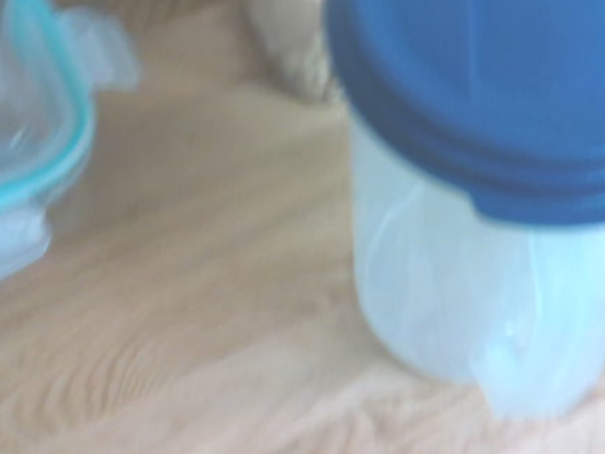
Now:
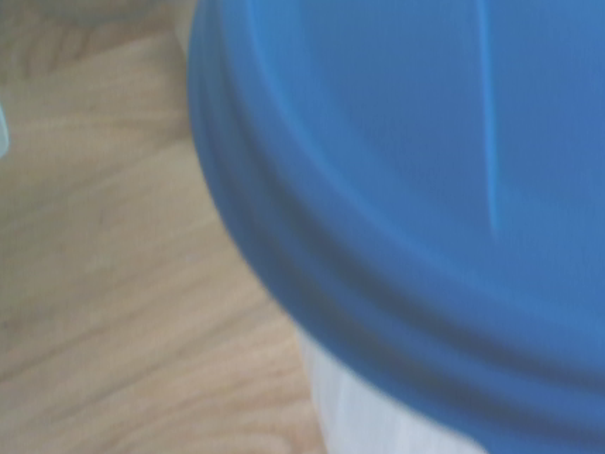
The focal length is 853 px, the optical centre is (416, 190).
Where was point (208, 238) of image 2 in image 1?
[269, 156]
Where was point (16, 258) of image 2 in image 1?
[130, 164]
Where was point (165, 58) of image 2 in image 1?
[234, 21]
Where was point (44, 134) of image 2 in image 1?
[145, 75]
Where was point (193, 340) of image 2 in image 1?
[261, 227]
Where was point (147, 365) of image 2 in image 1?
[229, 242]
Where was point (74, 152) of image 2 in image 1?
[168, 90]
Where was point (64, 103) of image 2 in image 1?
[158, 52]
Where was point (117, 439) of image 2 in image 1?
[210, 290]
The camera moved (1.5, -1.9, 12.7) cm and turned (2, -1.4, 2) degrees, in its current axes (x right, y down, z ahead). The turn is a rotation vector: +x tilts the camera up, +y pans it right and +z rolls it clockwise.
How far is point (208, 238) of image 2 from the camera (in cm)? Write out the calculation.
In image 1: (269, 156)
Lens distortion: small
With the camera's turn undone = (269, 156) rotated by (-2, 1.4, -2) degrees = (290, 191)
Parallax in x = 290 - 208 = 82 px
Pixels from centre = 290 - 416 = -126 px
Depth = (focal length * move right - pixels from centre * move ahead) / parallax = (853 * 1.5 - (-126) * 12.7) / 82 = (1279.5 - (-1600.2)) / 82 = 2879.7 / 82 = 35.1 cm
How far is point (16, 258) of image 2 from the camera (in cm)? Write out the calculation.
In image 1: (130, 164)
Lens distortion: small
With the camera's turn undone = (130, 164) rotated by (-2, 1.4, -2) degrees = (153, 203)
Parallax in x = 153 - 16 = 137 px
Pixels from centre = 153 - 416 = -263 px
Depth = (focal length * move right - pixels from centre * move ahead) / parallax = (853 * 1.5 - (-263) * 12.7) / 137 = (1279.5 - (-3340.1)) / 137 = 4619.6 / 137 = 33.7 cm
